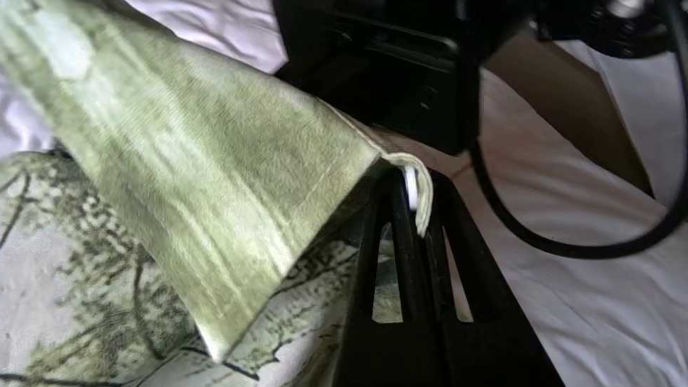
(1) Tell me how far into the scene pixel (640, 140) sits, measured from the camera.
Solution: Approximately 36.4 inches.
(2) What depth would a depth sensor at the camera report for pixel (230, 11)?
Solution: Somewhere near 24.1 inches.
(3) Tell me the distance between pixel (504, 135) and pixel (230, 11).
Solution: Looks like 15.0 inches.
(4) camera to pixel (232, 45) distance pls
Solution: Depth: 22.8 inches.
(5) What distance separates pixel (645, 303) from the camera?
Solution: Maybe 16.7 inches.
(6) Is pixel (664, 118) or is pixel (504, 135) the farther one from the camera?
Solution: Pixel (664, 118) is further.
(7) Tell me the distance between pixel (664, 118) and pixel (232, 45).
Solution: Roughly 32.0 inches.
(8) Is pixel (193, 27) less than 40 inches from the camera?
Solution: yes
